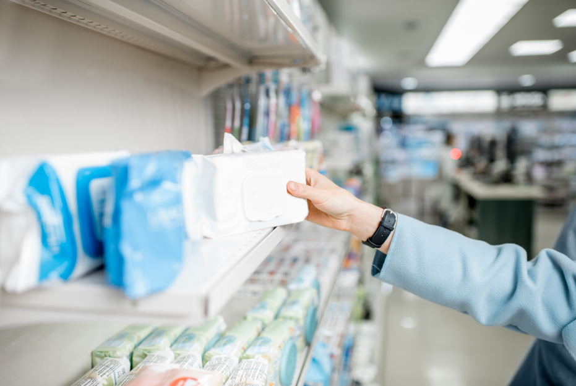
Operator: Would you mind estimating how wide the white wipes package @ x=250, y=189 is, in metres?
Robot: around 0.153 metres
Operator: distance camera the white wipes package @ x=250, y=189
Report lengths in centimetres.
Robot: around 70.9 centimetres
